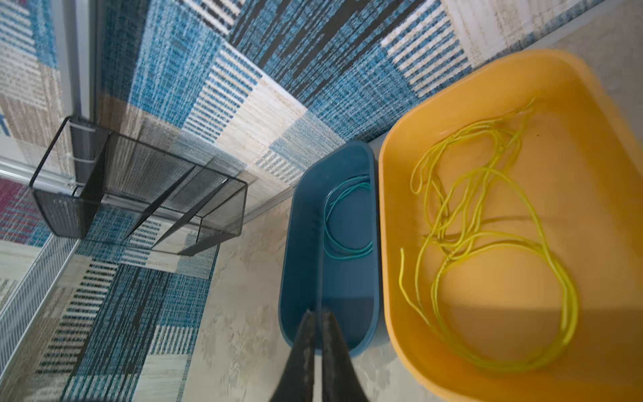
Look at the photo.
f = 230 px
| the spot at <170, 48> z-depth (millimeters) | 310 |
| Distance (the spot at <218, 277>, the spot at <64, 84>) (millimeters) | 546 |
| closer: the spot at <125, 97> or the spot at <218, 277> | spot at <125, 97> |
